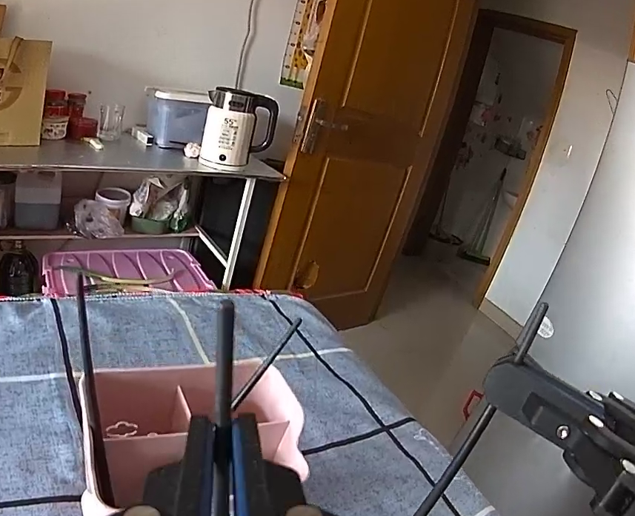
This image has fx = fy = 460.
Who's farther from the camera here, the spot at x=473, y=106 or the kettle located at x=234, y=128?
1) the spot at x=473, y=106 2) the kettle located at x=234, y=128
1)
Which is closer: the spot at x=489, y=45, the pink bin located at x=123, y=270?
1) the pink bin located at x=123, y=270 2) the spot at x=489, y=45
1)
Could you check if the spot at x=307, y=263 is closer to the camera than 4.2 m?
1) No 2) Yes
2)
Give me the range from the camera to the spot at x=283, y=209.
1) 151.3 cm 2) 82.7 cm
1)
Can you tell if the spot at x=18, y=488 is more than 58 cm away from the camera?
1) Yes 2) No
2)
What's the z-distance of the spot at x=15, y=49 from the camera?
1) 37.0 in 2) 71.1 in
1)
